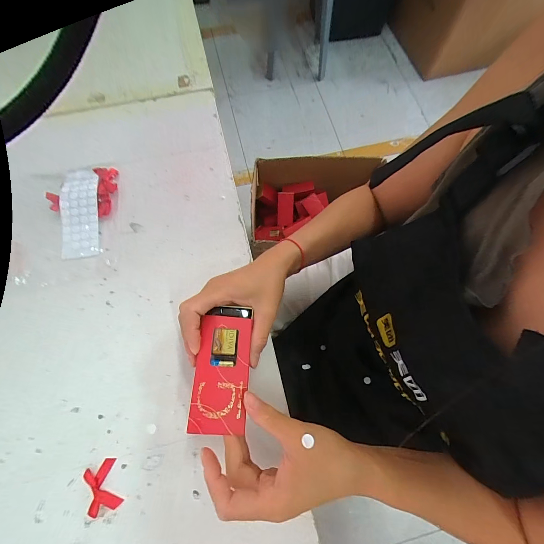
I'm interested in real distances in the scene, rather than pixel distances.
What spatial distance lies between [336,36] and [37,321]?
1.765 m

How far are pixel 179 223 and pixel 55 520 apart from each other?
1.116ft

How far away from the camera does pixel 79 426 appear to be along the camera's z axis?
303 mm

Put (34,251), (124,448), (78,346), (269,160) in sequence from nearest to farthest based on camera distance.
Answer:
(124,448)
(78,346)
(34,251)
(269,160)

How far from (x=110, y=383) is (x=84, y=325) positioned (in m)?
0.077

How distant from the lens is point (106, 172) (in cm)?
40.0

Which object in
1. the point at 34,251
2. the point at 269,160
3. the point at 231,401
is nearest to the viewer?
the point at 231,401

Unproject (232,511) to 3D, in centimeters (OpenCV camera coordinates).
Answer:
(-2.9, 17.5, 20.6)

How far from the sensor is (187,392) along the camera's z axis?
1.025 ft

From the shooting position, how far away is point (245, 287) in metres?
0.282

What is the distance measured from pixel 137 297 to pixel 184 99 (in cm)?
32.7

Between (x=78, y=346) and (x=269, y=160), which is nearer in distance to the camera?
(x=78, y=346)

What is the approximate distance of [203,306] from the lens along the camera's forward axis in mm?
262

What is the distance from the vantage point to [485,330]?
21.1 centimetres

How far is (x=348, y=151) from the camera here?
134.7cm

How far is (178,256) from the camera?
14.37 inches

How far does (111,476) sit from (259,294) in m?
0.240

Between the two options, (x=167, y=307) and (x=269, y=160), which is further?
(x=269, y=160)

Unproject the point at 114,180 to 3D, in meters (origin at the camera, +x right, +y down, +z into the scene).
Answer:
(-0.223, -0.129, 0.397)

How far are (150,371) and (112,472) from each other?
101mm

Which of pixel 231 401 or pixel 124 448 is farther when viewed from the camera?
pixel 124 448

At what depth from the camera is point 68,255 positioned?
0.364 m

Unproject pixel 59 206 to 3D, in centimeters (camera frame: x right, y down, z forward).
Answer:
(-28.5, -8.8, 37.7)
